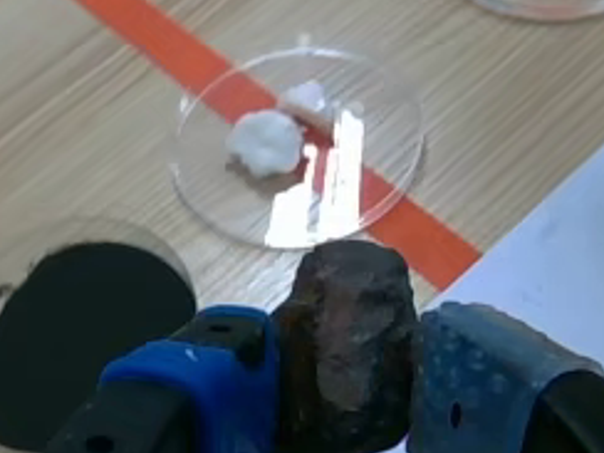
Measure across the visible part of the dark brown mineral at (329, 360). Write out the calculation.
Physical size: about 1.8 cm
Opposite edges: (282, 360), (411, 362)
Apparent size = sqrt((411 - 282)^2 + (362 - 360)^2) = 129 px
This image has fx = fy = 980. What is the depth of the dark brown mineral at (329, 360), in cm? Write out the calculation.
Depth = focal length * physical size / apparent size = 980 * 1.8 / 129 = 13.7 cm
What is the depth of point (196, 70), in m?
0.37
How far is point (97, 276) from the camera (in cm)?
33.2
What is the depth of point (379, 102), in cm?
35.2
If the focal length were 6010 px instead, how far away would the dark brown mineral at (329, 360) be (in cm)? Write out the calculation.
Depth = focal length * physical size / apparent size = 6010 * 1.8 / 129 = 83.9 cm
